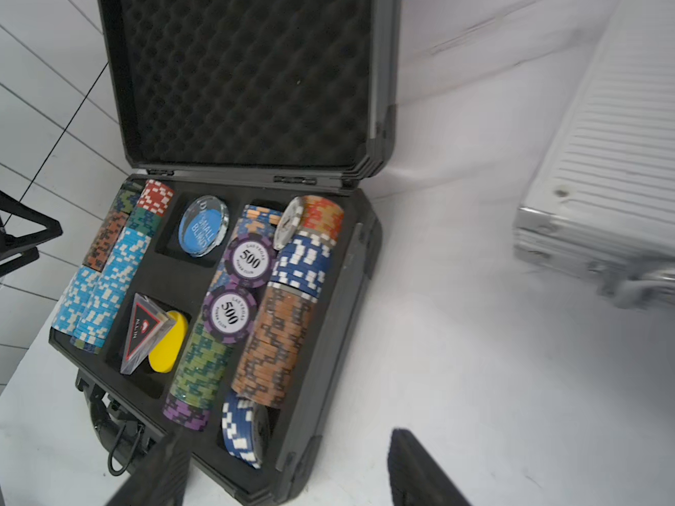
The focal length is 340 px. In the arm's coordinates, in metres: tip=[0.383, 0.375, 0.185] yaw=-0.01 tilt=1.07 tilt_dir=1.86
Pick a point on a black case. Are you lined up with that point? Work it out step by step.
Black case: at (229, 23)
Going straight down, the gripper lands at: (407, 464)
Offset right in the image ≈ -0.078 m
Offset up in the image ≈ 0.321 m
Image right, in the arm's axes = (cos(yaw), sin(yaw)) = (cos(-0.01), sin(-0.01)) = (1.000, -0.010)
Image up, in the arm's axes = (-sin(yaw), cos(yaw)) = (0.010, 1.000)
Move = offset right × image right + offset up × image up = -0.078 × (1.000, -0.010) + 0.321 × (0.010, 1.000) = (-0.075, 0.322) m
New position = tip + move = (0.383, 0.375) + (-0.075, 0.322) = (0.308, 0.697) m
Length of the move = √((-0.075)² + 0.322²) = 0.331 m
Lined up (within 0.02 m)? 0.331 ≥ 0.02, so no
